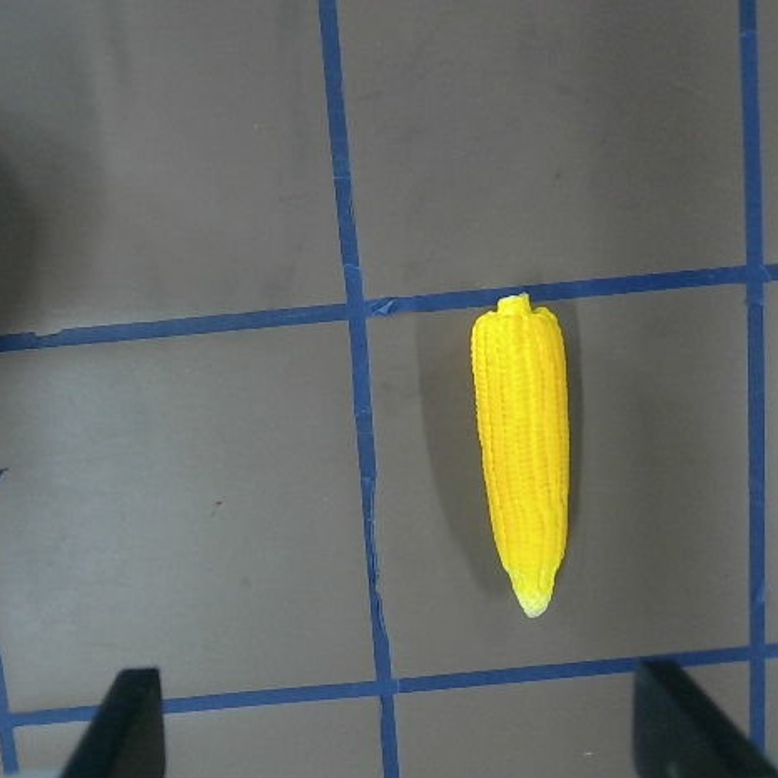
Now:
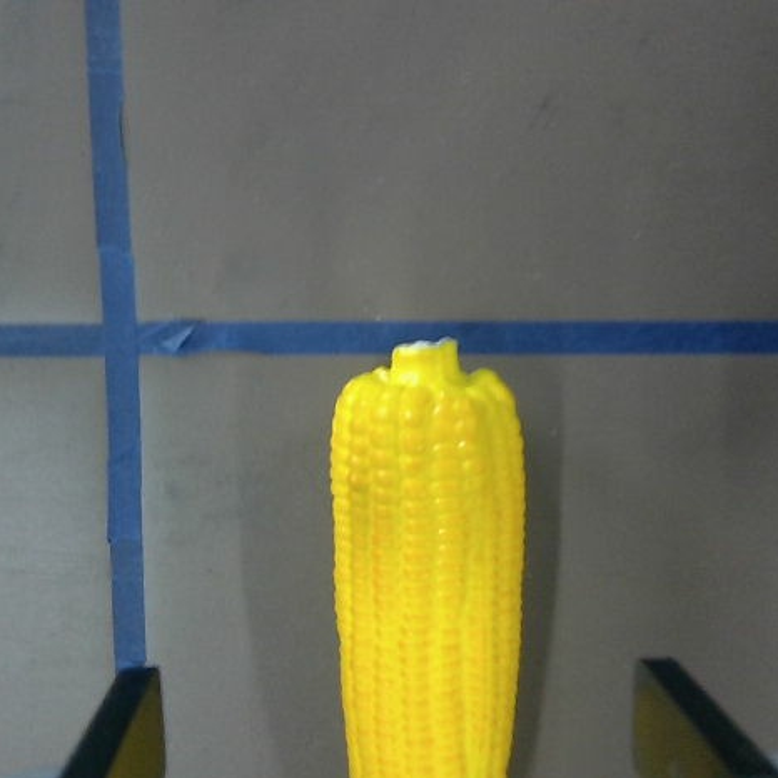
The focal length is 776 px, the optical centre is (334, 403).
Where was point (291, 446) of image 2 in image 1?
[444, 356]
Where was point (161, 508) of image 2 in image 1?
[380, 395]
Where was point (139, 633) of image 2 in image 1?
[372, 461]
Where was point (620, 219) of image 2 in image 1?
[598, 228]
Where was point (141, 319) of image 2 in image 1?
[366, 299]
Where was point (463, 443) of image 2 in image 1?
[539, 338]
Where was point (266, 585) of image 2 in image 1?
[436, 429]
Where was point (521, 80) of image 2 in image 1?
[545, 166]
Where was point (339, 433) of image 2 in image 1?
[477, 341]
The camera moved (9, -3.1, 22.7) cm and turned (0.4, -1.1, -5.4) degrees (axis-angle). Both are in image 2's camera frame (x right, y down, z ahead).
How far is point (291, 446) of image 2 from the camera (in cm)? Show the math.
Same point in image 1: (444, 356)
Lens distortion: small
Corrected for the turn = (444, 356) rotated by (-0.4, 1.1, 5.4) degrees = (463, 373)
Parallax in x = 463 − 291 = 172 px
Pixels from centre = 463 − 334 = 129 px
Depth = (focal length × move right − pixels from centre × move ahead) ÷ parallax = (776 × 9 − 129 × 22.7) ÷ 172 = (6984 − 2928.3) ÷ 172 = 4055.7 ÷ 172 = 23.6 cm
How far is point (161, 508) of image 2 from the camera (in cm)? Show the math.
Same point in image 1: (380, 395)
Lens distortion: small
Corrected for the turn = (380, 395) rotated by (-0.4, 1.1, 5.4) degrees = (395, 405)
Parallax in x = 395 − 161 = 234 px
Pixels from centre = 395 − 334 = 61 px
Depth = (focal length × move right − pixels from centre × move ahead) ÷ parallax = (776 × 9 − 61 × 22.7) ÷ 234 = (6984 − 1384.7) ÷ 234 = 5599.3 ÷ 234 = 23.9 cm
